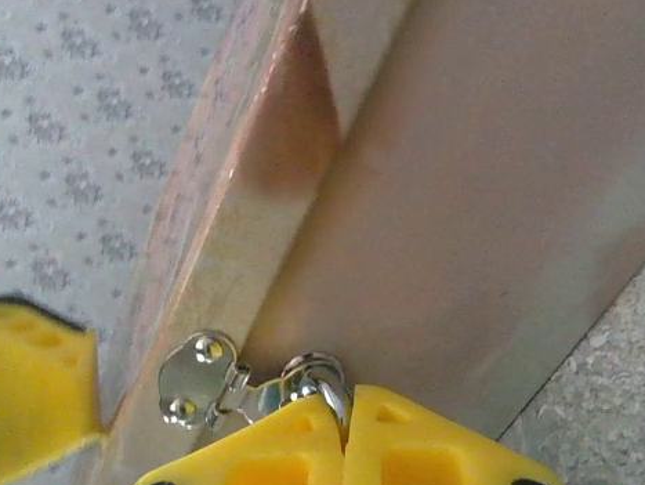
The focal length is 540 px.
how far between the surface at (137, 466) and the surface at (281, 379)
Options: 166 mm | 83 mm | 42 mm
42 mm
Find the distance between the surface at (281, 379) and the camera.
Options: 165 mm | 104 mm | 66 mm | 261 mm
104 mm
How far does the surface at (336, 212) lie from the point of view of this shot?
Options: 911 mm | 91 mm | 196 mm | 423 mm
91 mm
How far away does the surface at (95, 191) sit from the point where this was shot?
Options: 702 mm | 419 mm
702 mm
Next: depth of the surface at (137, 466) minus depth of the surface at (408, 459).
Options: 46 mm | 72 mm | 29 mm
46 mm
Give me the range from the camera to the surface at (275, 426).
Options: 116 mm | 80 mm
80 mm
